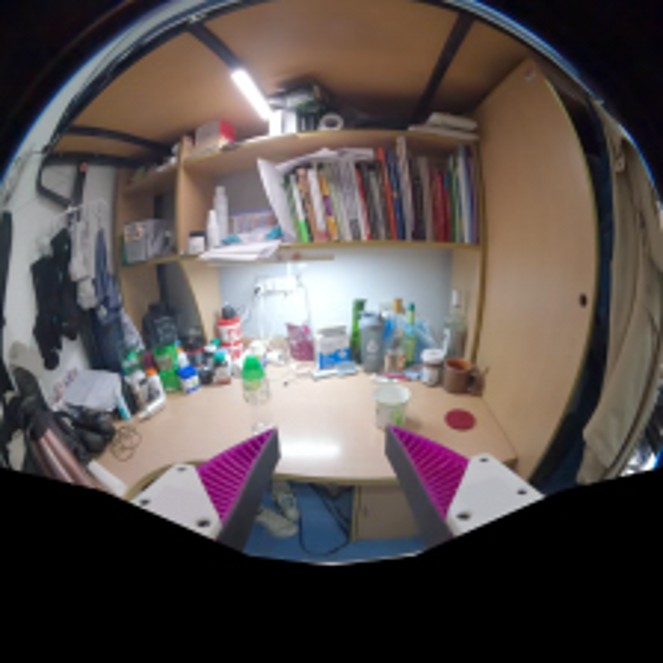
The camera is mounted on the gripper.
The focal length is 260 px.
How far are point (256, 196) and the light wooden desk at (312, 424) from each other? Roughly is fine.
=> about 92 cm
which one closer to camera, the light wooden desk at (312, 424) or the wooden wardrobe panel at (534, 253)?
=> the wooden wardrobe panel
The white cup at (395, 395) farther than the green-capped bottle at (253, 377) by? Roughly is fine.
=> about 14 cm
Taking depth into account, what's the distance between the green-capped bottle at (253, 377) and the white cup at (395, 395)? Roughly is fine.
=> about 37 cm
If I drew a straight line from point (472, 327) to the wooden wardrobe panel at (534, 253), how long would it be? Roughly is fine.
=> about 39 cm
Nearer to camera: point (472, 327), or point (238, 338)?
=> point (472, 327)
